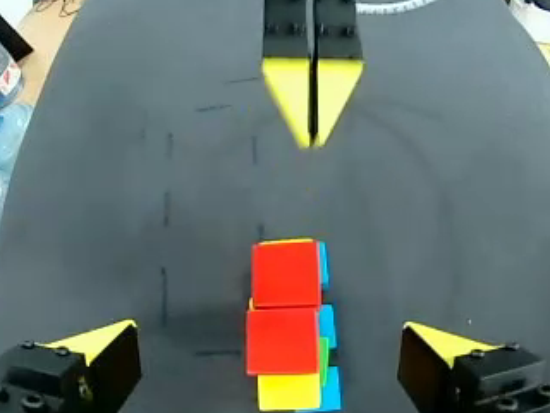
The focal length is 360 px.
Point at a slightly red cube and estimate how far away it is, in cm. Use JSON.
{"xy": [282, 334], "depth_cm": 15.0}
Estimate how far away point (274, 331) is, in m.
0.151
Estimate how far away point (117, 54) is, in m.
0.430
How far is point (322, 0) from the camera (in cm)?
15.7
